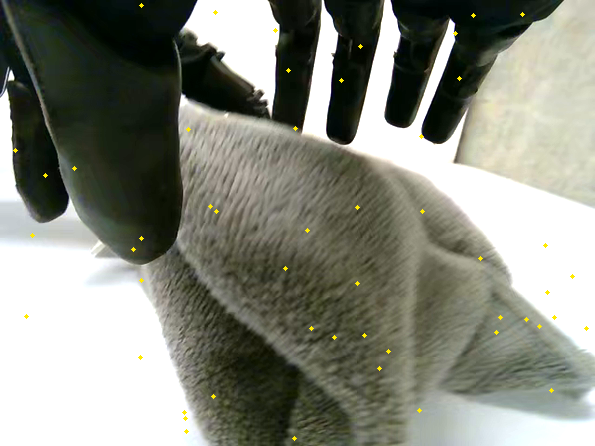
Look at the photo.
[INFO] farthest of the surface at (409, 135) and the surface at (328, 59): The surface at (409, 135)
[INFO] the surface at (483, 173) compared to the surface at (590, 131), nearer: The surface at (590, 131)
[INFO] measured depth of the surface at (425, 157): 79 cm
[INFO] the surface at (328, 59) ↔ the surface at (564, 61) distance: 39 cm
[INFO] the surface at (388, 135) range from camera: 74 cm
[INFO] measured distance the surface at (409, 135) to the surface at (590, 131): 30 cm
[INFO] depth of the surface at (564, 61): 61 cm
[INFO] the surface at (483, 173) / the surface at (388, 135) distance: 21 cm
